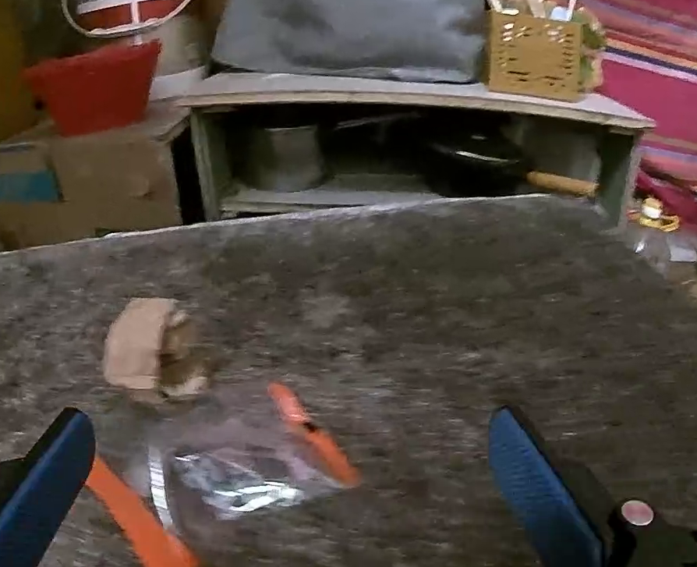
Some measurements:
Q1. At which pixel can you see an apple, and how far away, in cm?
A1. no apple in this image

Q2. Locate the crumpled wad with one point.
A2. <147, 349>

